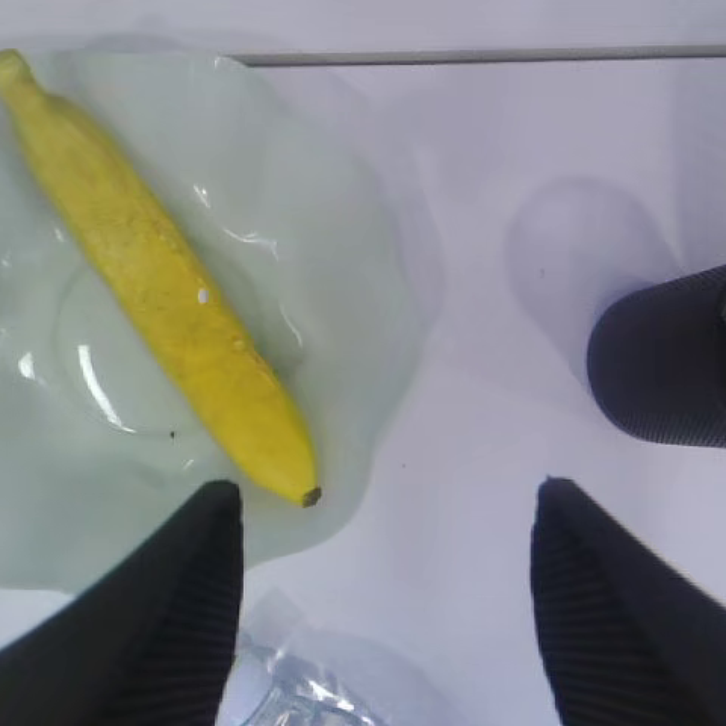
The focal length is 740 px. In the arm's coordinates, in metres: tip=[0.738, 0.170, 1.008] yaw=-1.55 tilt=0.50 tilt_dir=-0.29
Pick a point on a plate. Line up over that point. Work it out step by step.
Plate: pixel (47, 445)
Spot straight below the gripper: (307, 461)
Error right in the image ≈ -0.111 m
Error up in the image ≈ 0.004 m
Image right, in the arm's axes = (cos(yaw), sin(yaw)) = (cos(-1.55), sin(-1.55)) = (0.021, -1.000)
Image up, in the arm's axes = (-sin(yaw), cos(yaw)) = (1.000, 0.021)
Move = error right × image right + error up × image up = -0.111 × (0.021, -1.000) + 0.004 × (1.000, 0.021) = (0.002, 0.111) m
Target = tip + move = (0.738, 0.170) + (0.002, 0.111) = (0.740, 0.281) m
Distance to move = √(0.002² + 0.111²) = 0.111 m
Lined up to begin with (within 0.02 m)? 0.111 ≥ 0.02, so no
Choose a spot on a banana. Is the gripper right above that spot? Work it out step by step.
Banana: pixel (168, 295)
Spot straight below the gripper: (307, 461)
Error right in the image ≈ -0.059 m
Error up in the image ≈ 0.067 m
Image right, in the arm's axes = (cos(yaw), sin(yaw)) = (cos(-1.55), sin(-1.55)) = (0.021, -1.000)
Image up, in the arm's axes = (-sin(yaw), cos(yaw)) = (1.000, 0.021)
Move = error right × image right + error up × image up = -0.059 × (0.021, -1.000) + 0.067 × (1.000, 0.021) = (0.066, 0.060) m
Target = tip + move = (0.738, 0.170) + (0.066, 0.060) = (0.804, 0.230) m
Distance to move = √(0.066² + 0.060²) = 0.089 m
Lined up (within 0.02 m)? 0.089 ≥ 0.02, so no
